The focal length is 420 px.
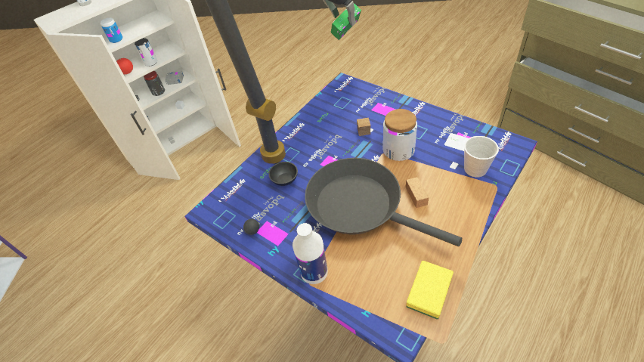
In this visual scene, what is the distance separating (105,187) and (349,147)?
1.698 meters

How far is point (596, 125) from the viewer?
70.57 inches

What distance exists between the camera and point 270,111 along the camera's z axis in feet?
3.551

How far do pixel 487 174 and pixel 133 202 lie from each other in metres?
1.832

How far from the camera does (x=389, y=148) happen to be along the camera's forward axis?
1135mm

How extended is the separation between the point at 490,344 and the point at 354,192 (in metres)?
0.942

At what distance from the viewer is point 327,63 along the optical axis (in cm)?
288.3

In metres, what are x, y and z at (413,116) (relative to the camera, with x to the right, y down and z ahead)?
(0.239, -0.168, 1.096)

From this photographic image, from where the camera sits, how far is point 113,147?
253.4cm

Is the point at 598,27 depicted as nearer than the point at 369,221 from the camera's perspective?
No

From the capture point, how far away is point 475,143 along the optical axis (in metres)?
1.092

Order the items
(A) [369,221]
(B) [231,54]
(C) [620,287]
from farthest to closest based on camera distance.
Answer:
(C) [620,287] > (A) [369,221] > (B) [231,54]

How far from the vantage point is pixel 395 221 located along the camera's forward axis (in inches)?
39.00

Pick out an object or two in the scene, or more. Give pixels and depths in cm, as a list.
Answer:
- box (343, 23): 128.6 cm
- ball (251, 227): 102.4 cm
- sponge (429, 289): 88.3 cm
- block (363, 126): 121.6 cm

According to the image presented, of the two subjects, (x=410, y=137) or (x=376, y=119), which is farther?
(x=376, y=119)

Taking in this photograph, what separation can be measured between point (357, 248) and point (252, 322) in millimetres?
932

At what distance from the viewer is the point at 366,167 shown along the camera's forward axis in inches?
44.19

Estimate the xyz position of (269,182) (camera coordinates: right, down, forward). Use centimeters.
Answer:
(-14.5, 0.4, 116.0)
